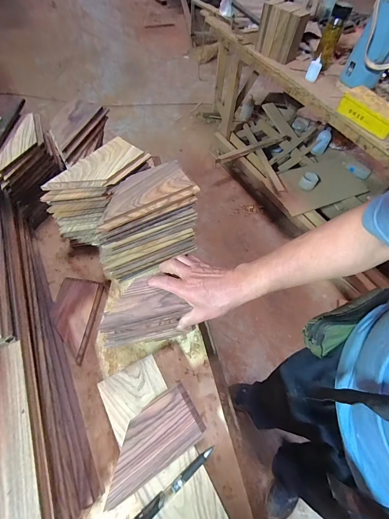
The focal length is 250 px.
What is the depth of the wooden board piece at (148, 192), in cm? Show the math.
Edge pixels: (97, 228), (198, 186)
Real size: about 20.1 cm
Size in the image = sqrt((198 - 97)^2 + (228 - 186)^2) = 109 px
Distance from the camera = focal length * real size / size in the image = 250 * 20.1 / 109 = 46.1 cm
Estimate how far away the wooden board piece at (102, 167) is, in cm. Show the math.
Edge pixels: (43, 190), (123, 139)
Real size: about 18.4 cm
Size in the image = sqrt((123 - 43)^2 + (190 - 139)^2) = 95 px
Distance from the camera = focal length * real size / size in the image = 250 * 18.4 / 95 = 48.4 cm
